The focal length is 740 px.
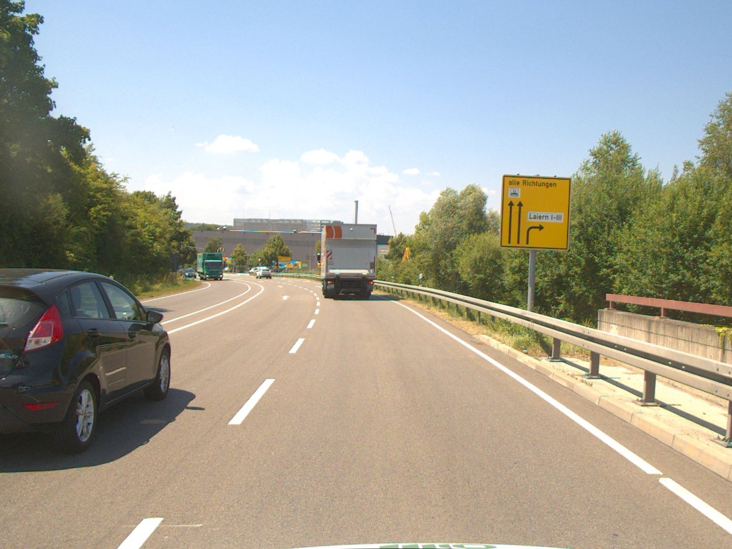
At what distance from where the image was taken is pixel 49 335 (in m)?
5.69

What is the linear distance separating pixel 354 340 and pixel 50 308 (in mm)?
10466

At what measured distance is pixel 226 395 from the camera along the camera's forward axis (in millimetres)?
9029

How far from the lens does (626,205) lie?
32.7 metres

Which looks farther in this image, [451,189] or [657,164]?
[451,189]

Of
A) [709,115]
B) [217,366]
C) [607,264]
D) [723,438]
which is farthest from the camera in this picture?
[607,264]

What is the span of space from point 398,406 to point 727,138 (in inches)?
1026

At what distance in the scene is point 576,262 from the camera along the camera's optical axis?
34.3m

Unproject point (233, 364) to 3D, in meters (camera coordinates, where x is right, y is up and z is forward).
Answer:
(-2.12, -1.37, 11.94)

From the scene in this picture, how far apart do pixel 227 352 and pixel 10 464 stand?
28.5 ft

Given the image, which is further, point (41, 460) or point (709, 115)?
point (709, 115)

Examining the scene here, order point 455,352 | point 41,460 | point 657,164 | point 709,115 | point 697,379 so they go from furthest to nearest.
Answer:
point 657,164 → point 709,115 → point 455,352 → point 697,379 → point 41,460

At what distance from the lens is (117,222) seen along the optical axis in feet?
156

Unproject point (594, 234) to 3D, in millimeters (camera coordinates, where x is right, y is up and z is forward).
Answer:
(10508, 1754, 33543)

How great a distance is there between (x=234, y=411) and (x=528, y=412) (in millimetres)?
3201

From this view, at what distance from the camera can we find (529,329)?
14357 millimetres

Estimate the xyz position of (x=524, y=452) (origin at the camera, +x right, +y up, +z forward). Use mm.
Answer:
(1366, -1456, 6301)

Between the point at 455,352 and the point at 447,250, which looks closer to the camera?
the point at 455,352

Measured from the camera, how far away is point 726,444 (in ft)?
21.5

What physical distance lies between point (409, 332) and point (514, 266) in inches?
1167

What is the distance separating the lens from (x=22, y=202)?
27.4 m

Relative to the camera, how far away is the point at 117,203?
49.2m

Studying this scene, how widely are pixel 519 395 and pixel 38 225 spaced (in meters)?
30.5
